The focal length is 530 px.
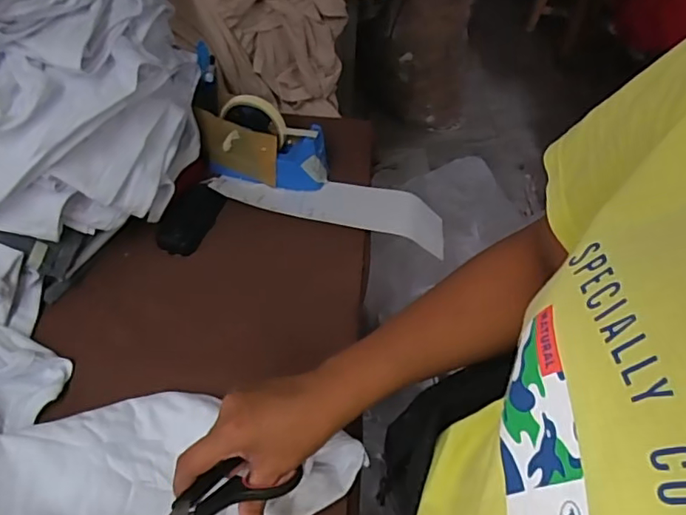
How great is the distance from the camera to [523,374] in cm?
24.9

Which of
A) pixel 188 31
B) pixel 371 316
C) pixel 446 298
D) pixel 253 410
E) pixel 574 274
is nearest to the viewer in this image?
pixel 574 274

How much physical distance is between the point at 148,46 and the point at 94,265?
0.25m

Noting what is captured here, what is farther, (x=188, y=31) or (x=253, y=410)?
(x=188, y=31)

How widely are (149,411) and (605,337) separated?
39.8 cm

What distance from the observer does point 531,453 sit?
9.00 inches

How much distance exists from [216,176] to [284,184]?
0.309 ft

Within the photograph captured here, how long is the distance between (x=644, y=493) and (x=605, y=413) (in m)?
0.03

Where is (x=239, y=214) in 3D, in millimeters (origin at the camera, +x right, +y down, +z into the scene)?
(-132, -55, 658)

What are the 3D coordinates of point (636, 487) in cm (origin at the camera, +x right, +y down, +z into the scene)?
(10.1, 7.9, 18.8)

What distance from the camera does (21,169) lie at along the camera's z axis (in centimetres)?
46.6

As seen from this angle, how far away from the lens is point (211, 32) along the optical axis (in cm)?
73.6

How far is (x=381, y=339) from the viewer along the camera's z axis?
0.40 meters

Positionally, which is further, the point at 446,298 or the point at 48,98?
the point at 48,98

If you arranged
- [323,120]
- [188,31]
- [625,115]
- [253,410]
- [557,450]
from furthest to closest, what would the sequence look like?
[323,120] → [188,31] → [253,410] → [625,115] → [557,450]

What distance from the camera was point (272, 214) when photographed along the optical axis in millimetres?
666

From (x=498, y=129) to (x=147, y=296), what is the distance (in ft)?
6.22

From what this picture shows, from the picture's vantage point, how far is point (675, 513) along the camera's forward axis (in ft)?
0.58

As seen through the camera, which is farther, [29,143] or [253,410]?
[29,143]

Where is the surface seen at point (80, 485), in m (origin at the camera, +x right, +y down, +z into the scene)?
(-0.216, 0.187, 0.421)

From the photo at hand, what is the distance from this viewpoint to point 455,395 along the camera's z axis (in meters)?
0.41

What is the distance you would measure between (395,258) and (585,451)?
75.3cm

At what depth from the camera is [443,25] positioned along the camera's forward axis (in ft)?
5.97
